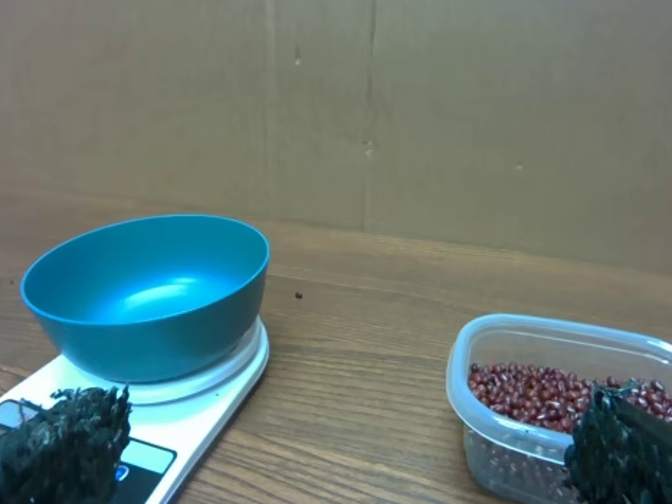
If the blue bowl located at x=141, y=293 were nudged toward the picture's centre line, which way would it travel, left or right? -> Right.
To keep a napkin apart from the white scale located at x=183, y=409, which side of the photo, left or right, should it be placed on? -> Right.
